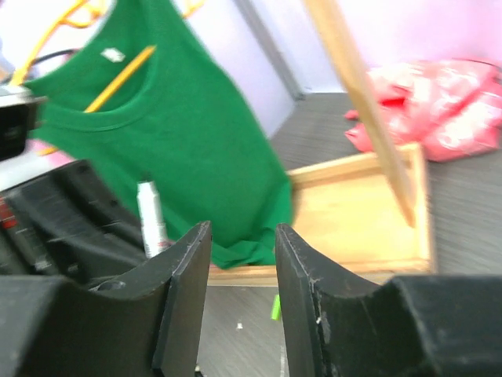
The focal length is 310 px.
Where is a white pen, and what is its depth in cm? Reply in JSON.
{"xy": [155, 243], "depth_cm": 19.2}
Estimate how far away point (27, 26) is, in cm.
57.5
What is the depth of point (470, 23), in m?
0.524
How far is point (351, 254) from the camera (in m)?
0.503
